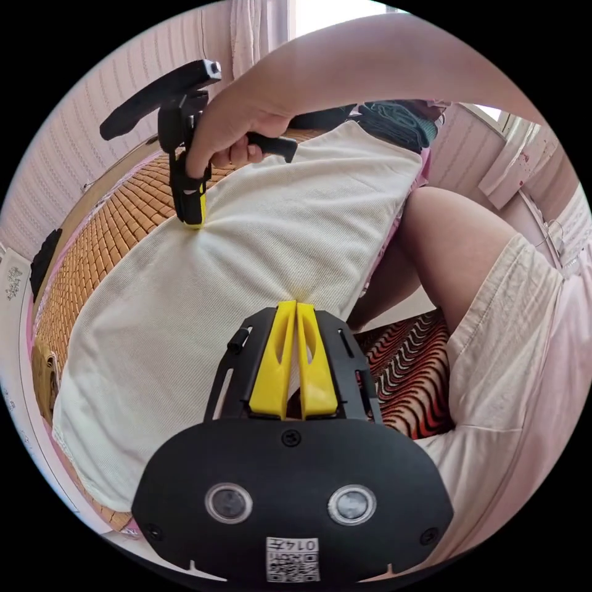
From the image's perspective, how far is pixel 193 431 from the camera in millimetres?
43

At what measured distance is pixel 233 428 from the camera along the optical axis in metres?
0.047

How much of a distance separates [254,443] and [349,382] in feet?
0.150

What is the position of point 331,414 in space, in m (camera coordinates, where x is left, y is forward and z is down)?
(-0.013, 0.060, 0.045)

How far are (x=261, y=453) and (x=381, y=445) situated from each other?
0.039 m

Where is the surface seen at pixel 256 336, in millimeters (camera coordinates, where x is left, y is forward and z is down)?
(22, 90, 18)

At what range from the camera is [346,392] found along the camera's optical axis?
0.065 meters

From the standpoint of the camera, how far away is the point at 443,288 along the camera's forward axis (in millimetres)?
173

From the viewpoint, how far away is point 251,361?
0.077 m

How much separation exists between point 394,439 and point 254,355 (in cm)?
6.9

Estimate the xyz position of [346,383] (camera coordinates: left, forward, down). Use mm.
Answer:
(-21, 69, 35)

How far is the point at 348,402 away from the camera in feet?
0.201

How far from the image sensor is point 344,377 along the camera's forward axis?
2.79 inches

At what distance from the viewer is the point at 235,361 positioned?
0.076 m

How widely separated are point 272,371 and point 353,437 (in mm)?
43

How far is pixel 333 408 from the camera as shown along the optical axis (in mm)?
60

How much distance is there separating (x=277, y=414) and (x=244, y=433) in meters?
0.016
